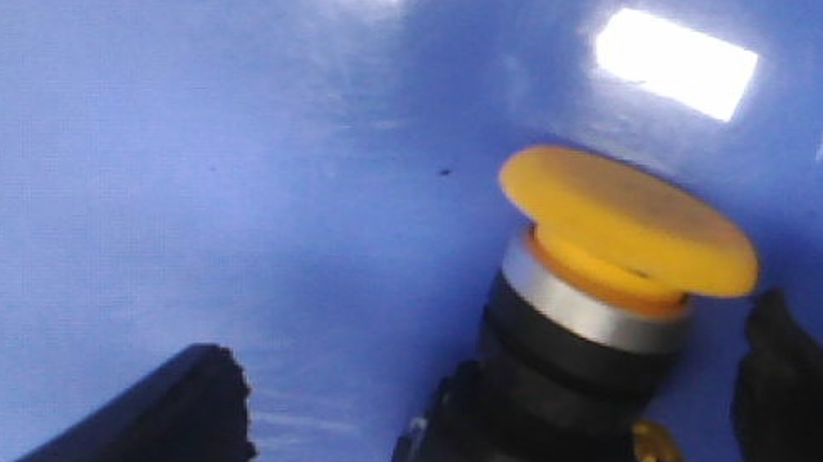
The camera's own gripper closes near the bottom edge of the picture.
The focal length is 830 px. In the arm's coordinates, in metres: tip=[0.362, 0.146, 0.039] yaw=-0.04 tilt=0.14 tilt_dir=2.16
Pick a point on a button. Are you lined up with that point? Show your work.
Button: at (581, 375)
Going straight down, the gripper lands at: (489, 424)
Gap right in the image ≈ 0.013 m
Gap up in the image ≈ 0.011 m
Image right, in the arm's axes = (cos(yaw), sin(yaw)) = (cos(-0.04), sin(-0.04)) = (0.999, -0.040)
Image up, in the arm's axes = (-sin(yaw), cos(yaw)) = (0.040, 0.999)
Move = gap right · image right + gap up · image up = 0.013 · (0.999, -0.040) + 0.011 · (0.040, 0.999) = (0.013, 0.010) m
Target = tip + move = (0.362, 0.146) + (0.013, 0.010) = (0.375, 0.156) m
Distance to move = √(0.013² + 0.010²) = 0.016 m
Lined up (within 0.02 m)? 0.016 < 0.02, so yes
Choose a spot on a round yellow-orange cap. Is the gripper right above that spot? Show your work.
Round yellow-orange cap: at (623, 220)
Going straight down, the gripper lands at: (489, 424)
Gap right in the image ≈ 0.017 m
Gap up in the image ≈ 0.032 m
Image right, in the arm's axes = (cos(yaw), sin(yaw)) = (cos(-0.04), sin(-0.04)) = (0.999, -0.040)
Image up, in the arm's axes = (-sin(yaw), cos(yaw)) = (0.040, 0.999)
Move = gap right · image right + gap up · image up = 0.017 · (0.999, -0.040) + 0.032 · (0.040, 0.999) = (0.018, 0.031) m
Target = tip + move = (0.362, 0.146) + (0.018, 0.031) = (0.380, 0.177) m
Distance to move = √(0.018² + 0.031²) = 0.036 m
Lined up (within 0.02 m)? 0.036 ≥ 0.02, so no
